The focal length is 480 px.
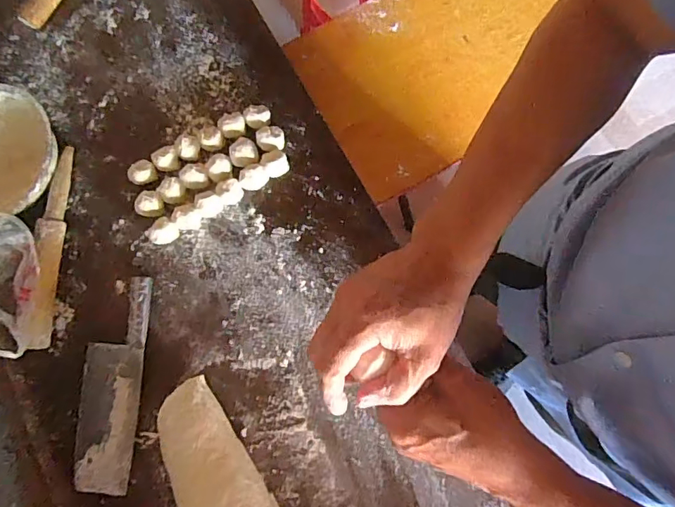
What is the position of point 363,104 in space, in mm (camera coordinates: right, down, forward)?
(52, -296, 932)

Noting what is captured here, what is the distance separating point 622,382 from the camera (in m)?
0.33

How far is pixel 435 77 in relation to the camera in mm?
953

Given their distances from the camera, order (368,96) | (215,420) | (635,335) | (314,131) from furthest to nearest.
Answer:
(368,96), (314,131), (215,420), (635,335)

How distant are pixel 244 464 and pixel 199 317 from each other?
0.21 metres

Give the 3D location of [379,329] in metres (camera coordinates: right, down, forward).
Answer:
(0.026, 0.046, 0.305)

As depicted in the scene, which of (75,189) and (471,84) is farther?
(471,84)

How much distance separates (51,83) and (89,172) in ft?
0.60

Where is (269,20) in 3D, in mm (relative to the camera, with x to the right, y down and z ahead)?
(-242, -839, 1674)

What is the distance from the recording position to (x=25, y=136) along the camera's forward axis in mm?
789

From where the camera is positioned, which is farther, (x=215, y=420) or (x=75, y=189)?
(x=75, y=189)

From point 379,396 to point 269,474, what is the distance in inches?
17.15

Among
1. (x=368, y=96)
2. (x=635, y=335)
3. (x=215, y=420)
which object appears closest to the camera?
(x=635, y=335)

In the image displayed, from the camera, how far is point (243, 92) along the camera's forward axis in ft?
2.57

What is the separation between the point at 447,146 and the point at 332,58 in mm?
289

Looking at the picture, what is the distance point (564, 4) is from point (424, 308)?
231 mm

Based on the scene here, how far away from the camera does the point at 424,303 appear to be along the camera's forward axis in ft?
1.04

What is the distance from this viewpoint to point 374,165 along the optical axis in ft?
3.06

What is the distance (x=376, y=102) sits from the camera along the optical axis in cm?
93.7

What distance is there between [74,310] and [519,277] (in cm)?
64.5

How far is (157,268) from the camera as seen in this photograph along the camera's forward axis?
2.456ft

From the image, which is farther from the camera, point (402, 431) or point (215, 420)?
point (215, 420)

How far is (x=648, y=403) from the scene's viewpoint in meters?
0.32
